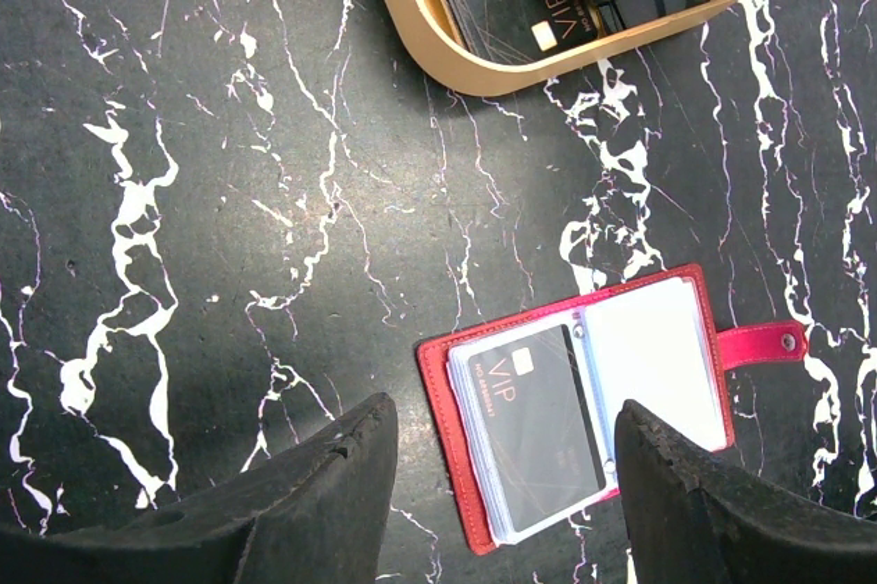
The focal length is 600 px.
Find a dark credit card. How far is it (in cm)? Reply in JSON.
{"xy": [526, 378], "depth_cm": 27.6}
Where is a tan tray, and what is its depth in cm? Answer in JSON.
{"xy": [464, 73], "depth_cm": 24.1}
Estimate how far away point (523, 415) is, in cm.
27.6
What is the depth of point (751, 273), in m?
0.339
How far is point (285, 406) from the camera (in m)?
0.251
